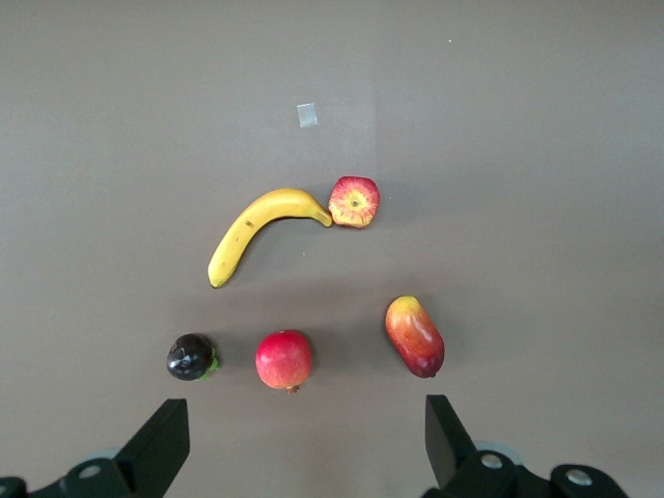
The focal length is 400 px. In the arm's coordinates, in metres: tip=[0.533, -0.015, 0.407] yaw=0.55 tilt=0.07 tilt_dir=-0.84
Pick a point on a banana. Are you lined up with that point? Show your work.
Banana: pixel (282, 202)
Where the gripper would land: (324, 251)
Offset right in the picture ≈ -0.051 m
Offset up in the picture ≈ 0.071 m
Picture right, in the arm's axes = (cos(yaw), sin(yaw)) = (cos(0.55), sin(0.55)) = (0.853, 0.523)
Picture up, in the arm's axes = (-sin(yaw), cos(yaw)) = (-0.523, 0.853)
Move = offset right × picture right + offset up × picture up = -0.051 × (0.853, 0.523) + 0.071 × (-0.523, 0.853) = (-0.081, 0.034) m
New position = tip + move = (0.533, -0.015) + (-0.081, 0.034) = (0.452, 0.019) m
Distance to move = √((-0.081)² + 0.034²) = 0.088 m
Lined up (within 0.02 m)? 0.088 ≥ 0.02, so no
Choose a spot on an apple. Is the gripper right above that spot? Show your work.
Apple: pixel (356, 196)
Where the gripper would land: (324, 251)
Offset right in the picture ≈ 0.043 m
Offset up in the picture ≈ 0.078 m
Picture right, in the arm's axes = (cos(yaw), sin(yaw)) = (cos(0.55), sin(0.55)) = (0.853, 0.523)
Picture up, in the arm's axes = (-sin(yaw), cos(yaw)) = (-0.523, 0.853)
Move = offset right × picture right + offset up × picture up = 0.043 × (0.853, 0.523) + 0.078 × (-0.523, 0.853) = (-0.004, 0.089) m
New position = tip + move = (0.533, -0.015) + (-0.004, 0.089) = (0.529, 0.074) m
Distance to move = √((-0.004)² + 0.089²) = 0.089 m
Lined up (within 0.02 m)? 0.089 ≥ 0.02, so no
